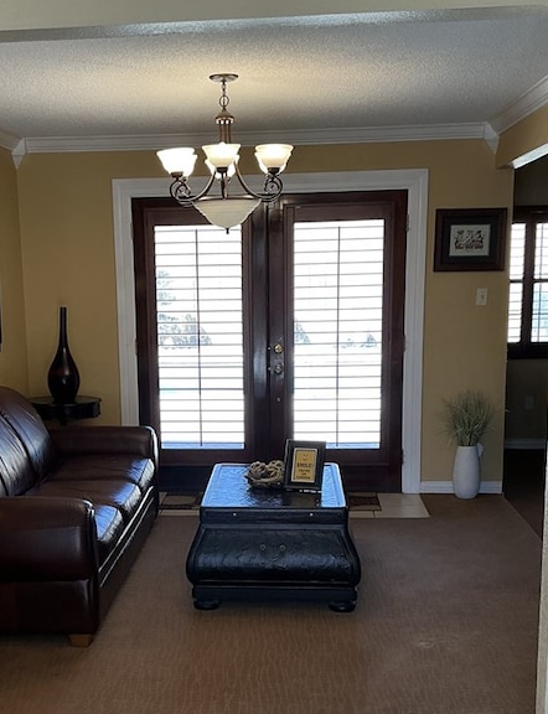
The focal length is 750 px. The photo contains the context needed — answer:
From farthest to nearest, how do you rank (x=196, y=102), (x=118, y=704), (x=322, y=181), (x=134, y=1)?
(x=322, y=181) → (x=196, y=102) → (x=118, y=704) → (x=134, y=1)

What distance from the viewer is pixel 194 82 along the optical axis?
359cm

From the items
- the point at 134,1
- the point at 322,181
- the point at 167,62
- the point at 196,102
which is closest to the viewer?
the point at 134,1

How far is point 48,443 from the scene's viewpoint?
4.41m

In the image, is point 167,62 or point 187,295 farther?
point 187,295

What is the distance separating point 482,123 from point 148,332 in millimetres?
2570

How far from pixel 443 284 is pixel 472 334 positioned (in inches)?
15.3

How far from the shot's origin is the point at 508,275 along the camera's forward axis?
5054 mm

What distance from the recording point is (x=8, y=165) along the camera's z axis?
16.3 ft

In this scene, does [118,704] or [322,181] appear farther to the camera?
[322,181]

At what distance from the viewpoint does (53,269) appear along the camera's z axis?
5.21 metres

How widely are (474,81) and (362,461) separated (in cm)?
258

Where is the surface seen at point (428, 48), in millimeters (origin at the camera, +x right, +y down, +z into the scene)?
(618, -1235, 3097)

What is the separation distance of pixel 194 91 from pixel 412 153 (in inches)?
70.3

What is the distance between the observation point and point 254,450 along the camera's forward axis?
524 centimetres

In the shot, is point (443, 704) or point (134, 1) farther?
point (443, 704)

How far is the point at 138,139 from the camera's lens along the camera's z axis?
4999 millimetres

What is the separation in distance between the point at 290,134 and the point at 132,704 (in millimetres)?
3567

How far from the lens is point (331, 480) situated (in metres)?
3.82

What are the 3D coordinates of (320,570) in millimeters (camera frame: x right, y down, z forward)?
(209, 964, 3374)

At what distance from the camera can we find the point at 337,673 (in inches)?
114

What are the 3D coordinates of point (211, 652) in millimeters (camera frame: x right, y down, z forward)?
(-257, 1214, 3049)

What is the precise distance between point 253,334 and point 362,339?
74 centimetres
